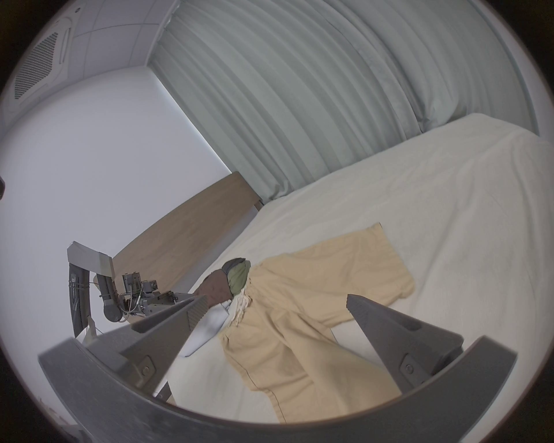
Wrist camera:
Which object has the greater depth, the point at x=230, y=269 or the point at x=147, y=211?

The point at x=147, y=211.

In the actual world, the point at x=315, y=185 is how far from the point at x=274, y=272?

About 80.5cm.

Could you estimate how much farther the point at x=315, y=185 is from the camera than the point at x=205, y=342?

About 69.2cm.

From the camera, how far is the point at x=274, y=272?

About 44.8cm.

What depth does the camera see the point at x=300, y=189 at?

About 123.8cm.

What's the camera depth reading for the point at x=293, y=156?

About 119.1cm.

